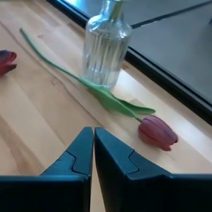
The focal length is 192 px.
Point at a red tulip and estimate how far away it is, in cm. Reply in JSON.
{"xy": [158, 130], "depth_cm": 21.6}
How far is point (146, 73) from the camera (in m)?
0.318
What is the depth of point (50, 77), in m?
0.297
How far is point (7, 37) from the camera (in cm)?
35.6
